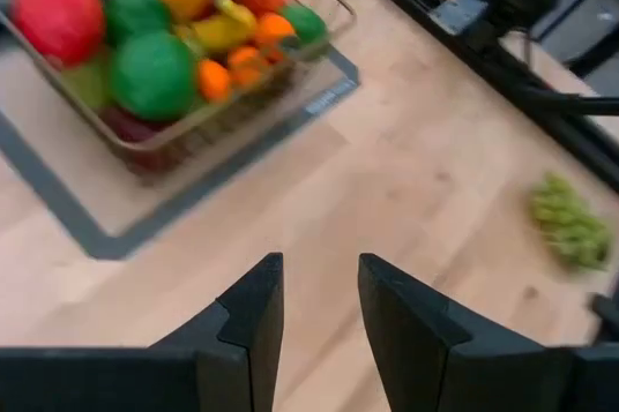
**how much do we shift the wrist sideways to center the fingers on the orange fruit at <215, 77>
Report lengths in centimeters. Count right as positive.**
-7.6

**Tell me the up/down offset of the orange fruit at <215, 77> relative to the end effector's line of sight in the wrist image. Report lengths in centimeters. Count down as positive.**
-5.0

**How far to go forward till I'm level with the orange fruit at <215, 77>? Report lengths in centimeters.**
26.6

